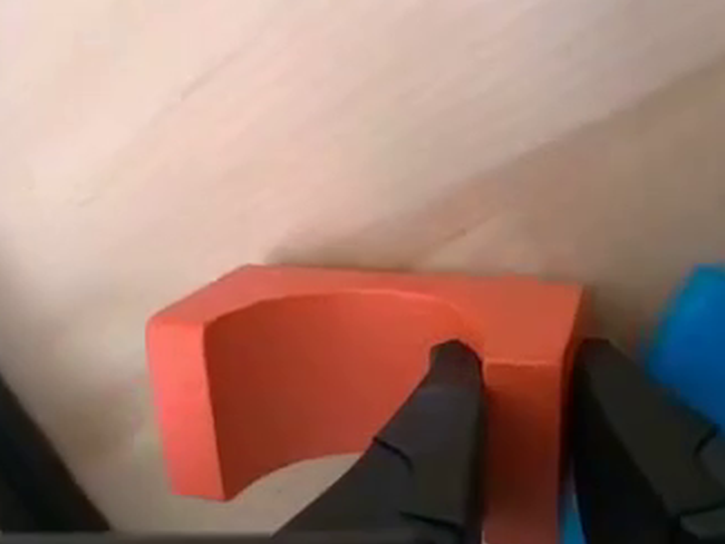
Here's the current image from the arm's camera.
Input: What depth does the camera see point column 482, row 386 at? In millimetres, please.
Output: Close to 88 mm.
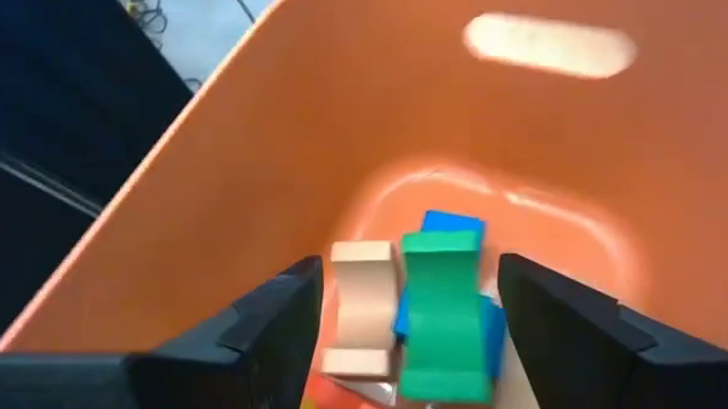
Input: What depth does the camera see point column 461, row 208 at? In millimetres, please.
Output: Close to 213 mm.
